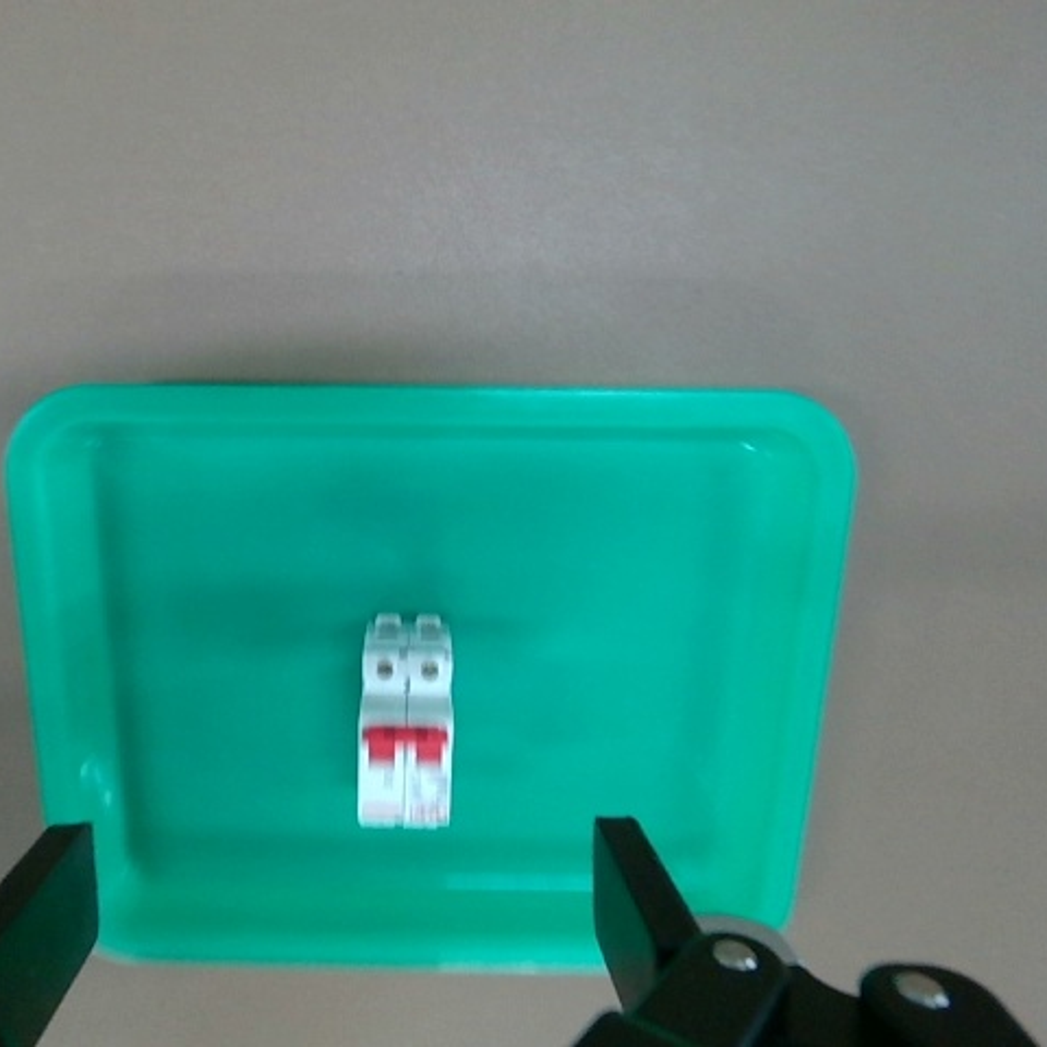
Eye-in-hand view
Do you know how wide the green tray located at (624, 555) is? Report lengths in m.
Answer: Roughly 0.330 meters.
